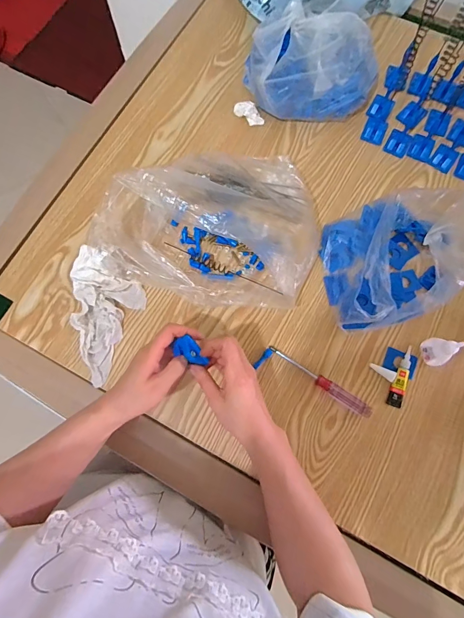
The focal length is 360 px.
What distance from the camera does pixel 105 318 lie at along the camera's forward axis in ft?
1.643

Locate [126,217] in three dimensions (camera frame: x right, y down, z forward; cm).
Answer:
(-14.7, -12.8, 50.5)

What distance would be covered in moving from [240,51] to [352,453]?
681 millimetres

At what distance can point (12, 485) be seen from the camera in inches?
14.59

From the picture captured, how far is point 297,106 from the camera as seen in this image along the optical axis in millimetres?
556

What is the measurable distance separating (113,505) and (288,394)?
244mm

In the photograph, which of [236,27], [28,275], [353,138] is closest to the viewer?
[28,275]

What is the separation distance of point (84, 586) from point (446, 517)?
419 mm

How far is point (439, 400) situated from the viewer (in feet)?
1.580

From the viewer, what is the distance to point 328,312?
20.18 inches

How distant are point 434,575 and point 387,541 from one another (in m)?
0.064

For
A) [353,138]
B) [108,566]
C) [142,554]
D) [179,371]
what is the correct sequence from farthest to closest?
[353,138] > [179,371] > [142,554] > [108,566]

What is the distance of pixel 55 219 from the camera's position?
55.1 cm

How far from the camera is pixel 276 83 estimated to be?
1.710 feet

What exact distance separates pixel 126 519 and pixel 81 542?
0.069 m

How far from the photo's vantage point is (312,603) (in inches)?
14.70

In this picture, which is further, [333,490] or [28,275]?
[28,275]

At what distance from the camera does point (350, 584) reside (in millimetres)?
386

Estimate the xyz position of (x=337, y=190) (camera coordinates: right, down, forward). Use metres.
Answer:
(0.165, -0.186, 0.566)

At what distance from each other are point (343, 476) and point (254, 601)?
180 millimetres

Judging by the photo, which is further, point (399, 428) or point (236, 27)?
point (236, 27)

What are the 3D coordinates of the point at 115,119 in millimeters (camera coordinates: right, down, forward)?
(-196, -319, 608)

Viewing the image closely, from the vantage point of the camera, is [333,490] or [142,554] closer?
[142,554]
